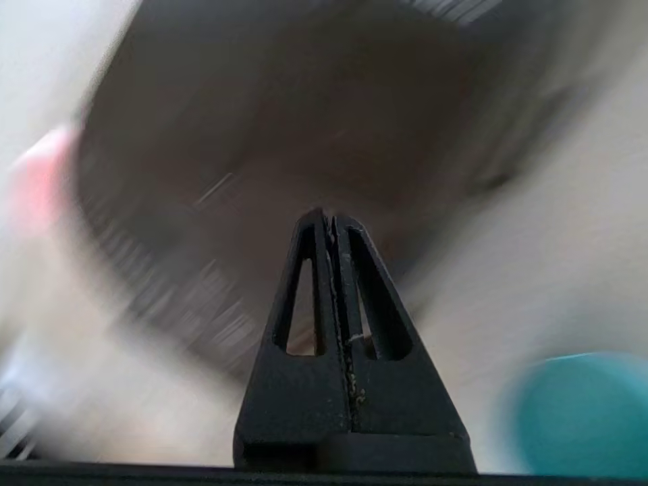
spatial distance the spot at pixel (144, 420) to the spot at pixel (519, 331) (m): 0.41
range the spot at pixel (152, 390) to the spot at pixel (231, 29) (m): 0.40
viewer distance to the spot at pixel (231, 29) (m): 0.28
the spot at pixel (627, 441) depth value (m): 0.33
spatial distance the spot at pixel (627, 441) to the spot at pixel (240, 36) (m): 0.39
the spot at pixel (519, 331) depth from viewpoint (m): 0.37
